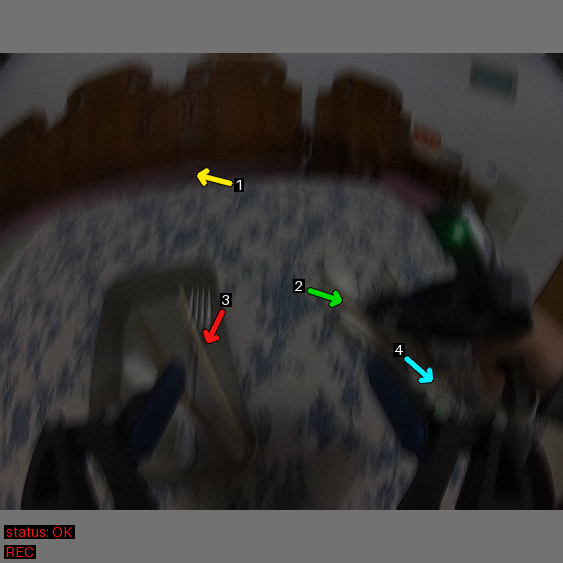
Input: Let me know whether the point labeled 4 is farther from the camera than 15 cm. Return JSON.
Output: {"value": true}
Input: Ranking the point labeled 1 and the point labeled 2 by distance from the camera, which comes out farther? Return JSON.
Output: {"value": "point labeled 1"}
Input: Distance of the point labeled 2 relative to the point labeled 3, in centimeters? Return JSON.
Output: {"value_cm": 16.6}
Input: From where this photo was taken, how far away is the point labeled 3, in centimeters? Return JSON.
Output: {"value_cm": 23.5}
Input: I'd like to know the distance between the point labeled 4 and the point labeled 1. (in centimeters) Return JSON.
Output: {"value_cm": 106.8}
